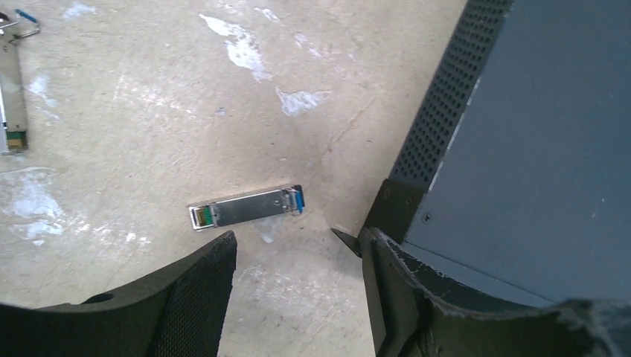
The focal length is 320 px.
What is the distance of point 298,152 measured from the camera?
6.99 inches

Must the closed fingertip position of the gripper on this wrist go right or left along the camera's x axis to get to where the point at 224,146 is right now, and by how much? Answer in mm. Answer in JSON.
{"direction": "left", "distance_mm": 42}

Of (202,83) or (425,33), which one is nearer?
(202,83)

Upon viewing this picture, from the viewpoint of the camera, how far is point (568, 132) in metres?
0.171

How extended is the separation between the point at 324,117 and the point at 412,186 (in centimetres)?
6.1

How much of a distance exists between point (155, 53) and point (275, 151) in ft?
0.244

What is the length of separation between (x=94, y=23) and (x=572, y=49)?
23.4cm

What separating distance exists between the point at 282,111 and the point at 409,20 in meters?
0.092

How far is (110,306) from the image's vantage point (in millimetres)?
61

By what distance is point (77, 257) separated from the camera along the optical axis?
6.14 inches

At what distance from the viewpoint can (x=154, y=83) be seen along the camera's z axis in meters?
0.154

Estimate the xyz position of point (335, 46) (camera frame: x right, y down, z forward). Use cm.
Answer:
(0.8, -7.4, 17.5)

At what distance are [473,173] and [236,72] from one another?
0.426ft

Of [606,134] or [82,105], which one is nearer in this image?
[82,105]

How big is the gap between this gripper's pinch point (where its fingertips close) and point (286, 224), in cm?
3.5

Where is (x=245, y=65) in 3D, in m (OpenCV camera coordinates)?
(-0.038, -0.059, 0.164)

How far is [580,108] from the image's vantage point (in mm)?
171

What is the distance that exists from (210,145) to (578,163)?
201 millimetres

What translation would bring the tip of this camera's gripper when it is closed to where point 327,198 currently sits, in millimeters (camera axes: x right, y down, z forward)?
(12, -14, 38)

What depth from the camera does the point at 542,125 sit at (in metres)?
0.165

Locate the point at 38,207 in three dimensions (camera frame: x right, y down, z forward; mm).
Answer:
(-133, 12, 149)

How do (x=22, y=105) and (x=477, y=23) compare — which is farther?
(x=477, y=23)

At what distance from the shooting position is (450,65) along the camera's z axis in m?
0.178

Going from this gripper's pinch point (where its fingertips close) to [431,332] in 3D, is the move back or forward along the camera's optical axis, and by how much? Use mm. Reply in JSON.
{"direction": "back", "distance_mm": 89}

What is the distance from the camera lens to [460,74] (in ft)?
0.541
